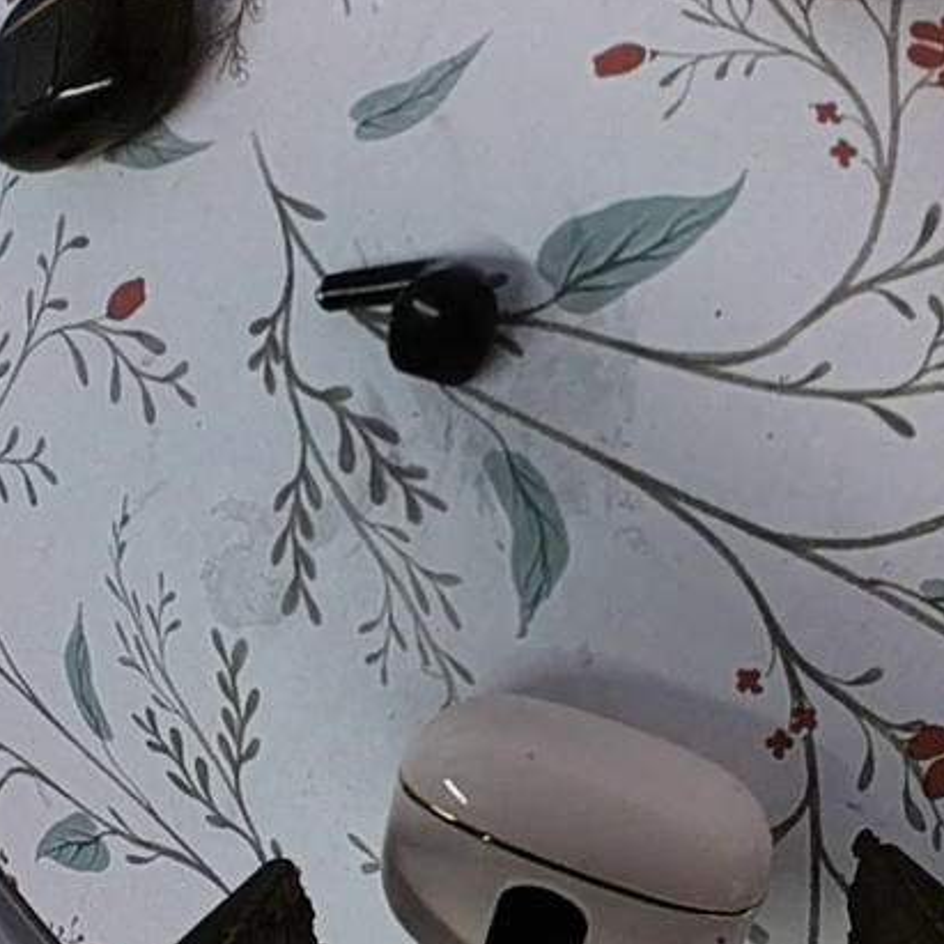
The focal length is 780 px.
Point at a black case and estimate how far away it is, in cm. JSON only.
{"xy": [90, 56], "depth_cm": 10.9}
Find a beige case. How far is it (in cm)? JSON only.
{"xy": [575, 857], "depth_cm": 8.8}
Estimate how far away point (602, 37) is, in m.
0.106
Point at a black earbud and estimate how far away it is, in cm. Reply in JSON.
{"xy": [442, 302], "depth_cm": 10.3}
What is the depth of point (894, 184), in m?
0.097
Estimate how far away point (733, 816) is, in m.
0.094
